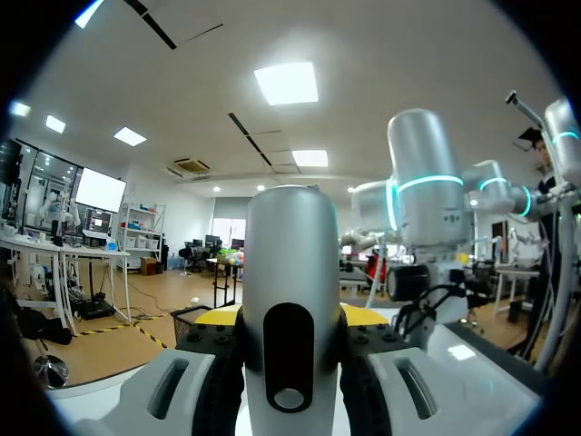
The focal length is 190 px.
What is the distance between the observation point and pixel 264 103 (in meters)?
1.997

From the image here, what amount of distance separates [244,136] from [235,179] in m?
1.785

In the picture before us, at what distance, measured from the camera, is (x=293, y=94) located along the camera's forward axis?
1.751m

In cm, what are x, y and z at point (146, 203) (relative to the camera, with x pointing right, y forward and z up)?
(-373.3, 376.0, 52.6)

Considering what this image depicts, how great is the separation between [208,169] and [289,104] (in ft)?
9.129

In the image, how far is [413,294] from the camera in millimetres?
177

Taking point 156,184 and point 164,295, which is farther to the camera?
point 156,184

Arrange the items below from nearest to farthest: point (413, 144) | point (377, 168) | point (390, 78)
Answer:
point (413, 144)
point (390, 78)
point (377, 168)

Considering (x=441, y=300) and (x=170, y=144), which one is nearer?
(x=441, y=300)

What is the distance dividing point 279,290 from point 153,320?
237.2cm

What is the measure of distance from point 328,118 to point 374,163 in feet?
5.055

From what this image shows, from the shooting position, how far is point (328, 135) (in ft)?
8.740

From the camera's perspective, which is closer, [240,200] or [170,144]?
[170,144]

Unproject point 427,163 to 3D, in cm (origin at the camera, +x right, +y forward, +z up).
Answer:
(15.5, 17.9, 7.3)

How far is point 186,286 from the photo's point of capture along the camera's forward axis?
10.662 feet

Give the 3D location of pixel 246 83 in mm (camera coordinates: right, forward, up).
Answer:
(-534, 1642, 1556)

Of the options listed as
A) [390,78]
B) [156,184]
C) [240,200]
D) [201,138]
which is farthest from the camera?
[240,200]

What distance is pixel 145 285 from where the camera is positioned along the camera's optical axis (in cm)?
254.8

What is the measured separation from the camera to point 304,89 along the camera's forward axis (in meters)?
1.673

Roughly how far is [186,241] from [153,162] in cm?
249.4

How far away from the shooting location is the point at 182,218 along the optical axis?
15.890 feet

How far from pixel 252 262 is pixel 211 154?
12.707 feet

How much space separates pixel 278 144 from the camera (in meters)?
3.010
